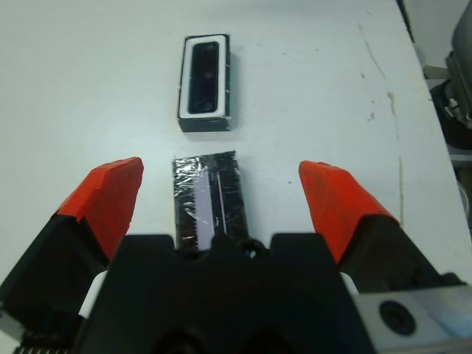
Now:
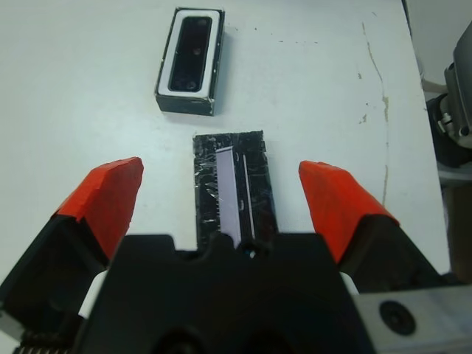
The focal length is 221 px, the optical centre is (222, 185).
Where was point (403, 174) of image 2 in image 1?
[415, 164]
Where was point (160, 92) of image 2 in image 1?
[181, 116]
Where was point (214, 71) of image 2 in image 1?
[227, 91]
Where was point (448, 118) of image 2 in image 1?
[455, 103]
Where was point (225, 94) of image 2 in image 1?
[238, 109]
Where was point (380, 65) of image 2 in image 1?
[382, 62]
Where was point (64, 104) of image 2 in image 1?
[98, 136]
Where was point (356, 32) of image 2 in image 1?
[354, 34]
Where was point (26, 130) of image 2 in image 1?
[68, 162]
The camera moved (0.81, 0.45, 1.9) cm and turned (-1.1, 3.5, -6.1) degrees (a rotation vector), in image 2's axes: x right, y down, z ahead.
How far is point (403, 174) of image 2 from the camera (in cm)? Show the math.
In image 1: (415, 164)
Lens distortion: small
With the camera's turn undone = (415, 164) rotated by (1.1, -3.5, 6.1) degrees = (394, 180)
Parallax in x = 394 - 403 = -9 px, too small to triangulate
Depth ≈ 18.5 cm
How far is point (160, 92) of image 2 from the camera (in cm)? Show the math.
In image 1: (181, 116)
Lens distortion: small
With the camera's turn undone = (181, 116) rotated by (1.1, -3.5, 6.1) degrees = (175, 106)
Parallax in x = 175 - 160 = 15 px
Pixels from centre = 175 - 222 = -47 px
Depth = (focal length × move right - pixels from centre × move ahead) / parallax = (221 × 0.81 - (-47) × 1.9) / 15 = (179.01 - (-89.3)) / 15 = 268.31 / 15 = 17.9 cm
